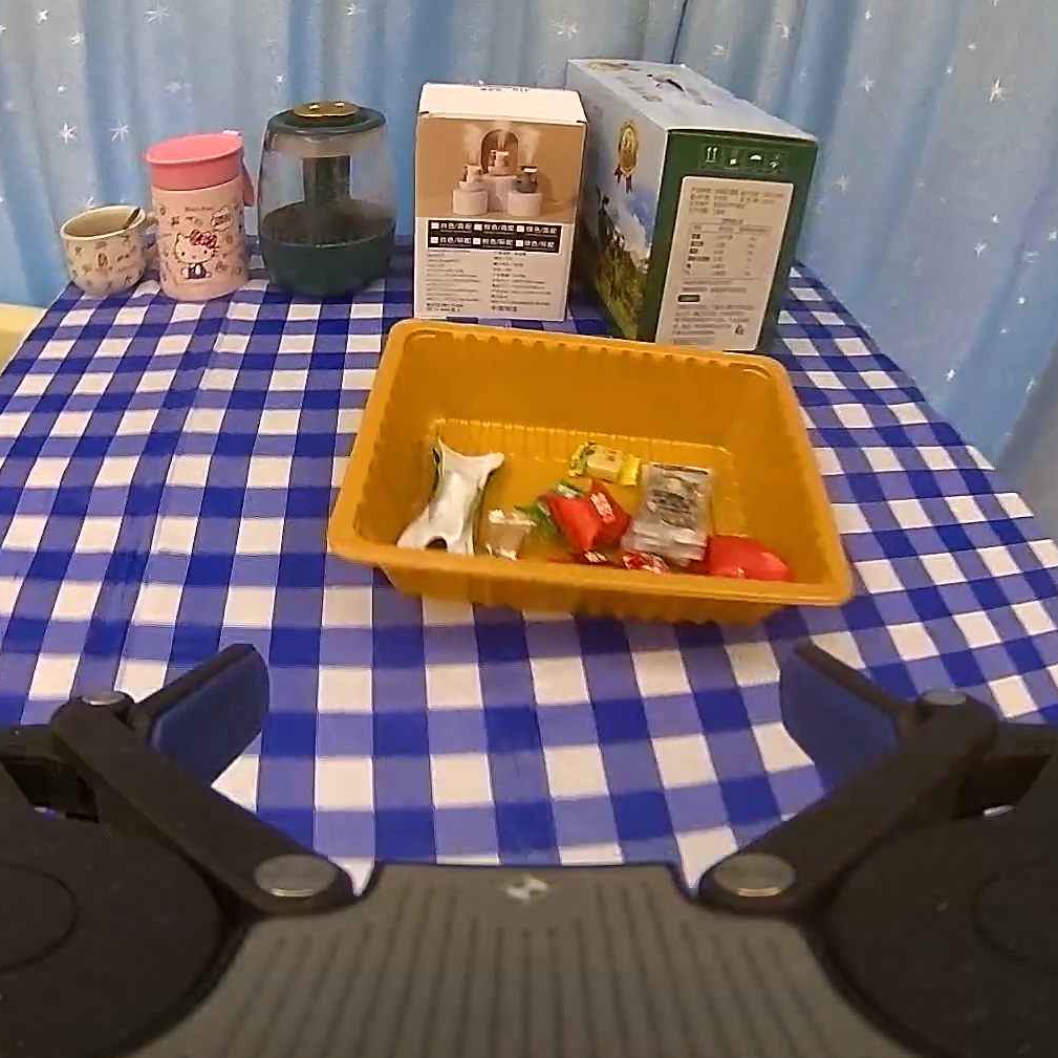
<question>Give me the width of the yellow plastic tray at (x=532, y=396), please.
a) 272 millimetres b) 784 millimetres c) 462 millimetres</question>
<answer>a</answer>
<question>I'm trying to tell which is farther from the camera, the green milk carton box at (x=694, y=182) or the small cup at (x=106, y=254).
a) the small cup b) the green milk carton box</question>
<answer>a</answer>
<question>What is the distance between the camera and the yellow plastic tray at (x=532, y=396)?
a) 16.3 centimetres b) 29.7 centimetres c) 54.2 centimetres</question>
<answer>c</answer>
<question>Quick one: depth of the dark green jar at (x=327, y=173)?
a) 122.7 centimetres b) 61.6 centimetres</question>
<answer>b</answer>
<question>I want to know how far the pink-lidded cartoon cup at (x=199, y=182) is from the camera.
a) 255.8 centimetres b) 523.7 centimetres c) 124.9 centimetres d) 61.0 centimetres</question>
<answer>d</answer>
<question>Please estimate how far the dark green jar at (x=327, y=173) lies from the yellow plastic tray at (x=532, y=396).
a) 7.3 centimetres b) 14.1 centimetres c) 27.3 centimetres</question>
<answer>c</answer>
